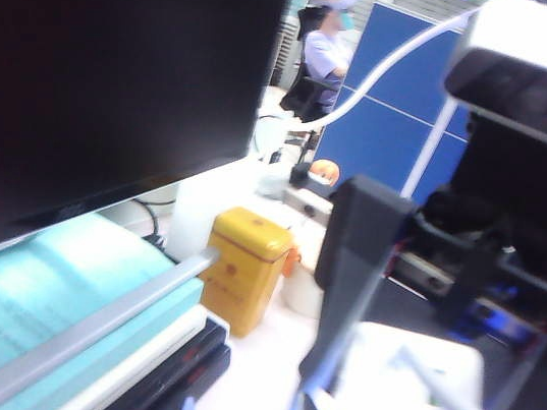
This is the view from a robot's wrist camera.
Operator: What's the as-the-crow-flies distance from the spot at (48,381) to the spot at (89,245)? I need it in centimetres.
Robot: Close to 15.7 centimetres.
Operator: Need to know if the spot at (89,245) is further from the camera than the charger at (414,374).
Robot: Yes.
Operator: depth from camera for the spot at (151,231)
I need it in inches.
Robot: Close to 26.1 inches.
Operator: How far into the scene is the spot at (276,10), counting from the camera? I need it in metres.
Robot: Roughly 0.473 metres from the viewpoint.
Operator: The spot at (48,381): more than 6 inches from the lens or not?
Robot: Yes.
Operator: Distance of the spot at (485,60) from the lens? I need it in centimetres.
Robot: Roughly 13.1 centimetres.
